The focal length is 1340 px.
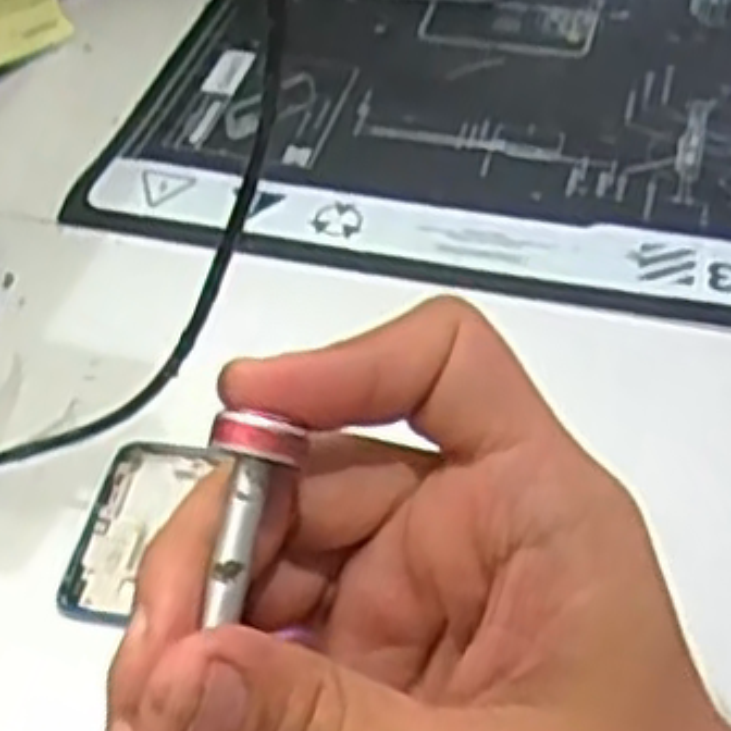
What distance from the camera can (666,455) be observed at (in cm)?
49.3

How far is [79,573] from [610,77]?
384mm

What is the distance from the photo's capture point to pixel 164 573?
9.37 inches

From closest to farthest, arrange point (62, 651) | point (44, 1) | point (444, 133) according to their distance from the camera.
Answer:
point (62, 651), point (444, 133), point (44, 1)

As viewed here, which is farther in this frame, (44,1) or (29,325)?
(44,1)

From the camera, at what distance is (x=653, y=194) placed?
0.607 m

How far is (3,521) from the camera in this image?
48.0cm

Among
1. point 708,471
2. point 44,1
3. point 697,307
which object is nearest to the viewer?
point 708,471

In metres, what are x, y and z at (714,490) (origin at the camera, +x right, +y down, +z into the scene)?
(0.124, 0.044, 0.481)

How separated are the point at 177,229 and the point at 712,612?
282 mm

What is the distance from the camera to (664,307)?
1.807ft

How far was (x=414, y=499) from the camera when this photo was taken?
25.9 centimetres

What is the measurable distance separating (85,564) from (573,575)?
26.5cm

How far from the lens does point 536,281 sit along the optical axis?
56.3 cm

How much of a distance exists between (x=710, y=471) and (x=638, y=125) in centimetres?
22.2

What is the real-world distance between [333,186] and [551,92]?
0.132m

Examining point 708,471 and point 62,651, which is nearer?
point 62,651

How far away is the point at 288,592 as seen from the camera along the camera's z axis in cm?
26.6

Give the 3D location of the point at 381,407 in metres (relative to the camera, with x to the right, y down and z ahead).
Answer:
(0.003, 0.008, 0.250)

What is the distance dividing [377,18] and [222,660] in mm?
567

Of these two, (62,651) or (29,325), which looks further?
(29,325)

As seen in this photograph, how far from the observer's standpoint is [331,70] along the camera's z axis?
691 mm

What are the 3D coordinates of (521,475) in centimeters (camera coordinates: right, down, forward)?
(2.8, 2.0, 24.5)
